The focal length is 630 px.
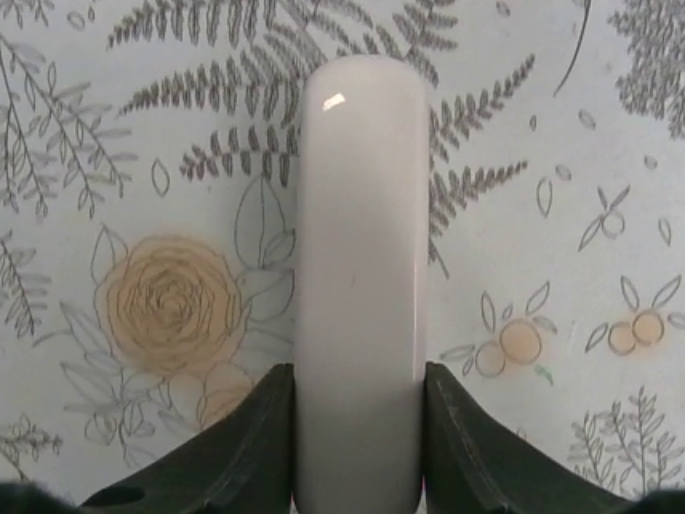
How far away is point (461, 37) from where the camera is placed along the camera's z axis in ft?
0.56

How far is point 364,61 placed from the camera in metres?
0.14

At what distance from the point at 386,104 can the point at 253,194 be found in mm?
56

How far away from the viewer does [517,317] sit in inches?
6.88

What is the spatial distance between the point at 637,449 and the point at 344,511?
9.8cm

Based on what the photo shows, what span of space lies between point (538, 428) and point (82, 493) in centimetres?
13.4

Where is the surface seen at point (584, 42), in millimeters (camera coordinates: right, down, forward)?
(65, -58, 170)

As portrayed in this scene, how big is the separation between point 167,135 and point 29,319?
0.213ft

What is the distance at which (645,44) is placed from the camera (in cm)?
16.9

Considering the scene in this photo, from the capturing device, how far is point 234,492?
7.7 cm

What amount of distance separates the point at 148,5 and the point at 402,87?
81 millimetres

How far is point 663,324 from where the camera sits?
17.4 cm

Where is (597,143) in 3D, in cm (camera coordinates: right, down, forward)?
(7.0, -3.1, 17.1)

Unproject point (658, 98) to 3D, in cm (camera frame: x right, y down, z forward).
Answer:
(8.6, -4.3, 17.0)

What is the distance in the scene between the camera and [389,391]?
0.13 meters

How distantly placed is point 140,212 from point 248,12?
0.201 feet

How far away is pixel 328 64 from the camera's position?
5.34 inches

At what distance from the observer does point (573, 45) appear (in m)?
0.17
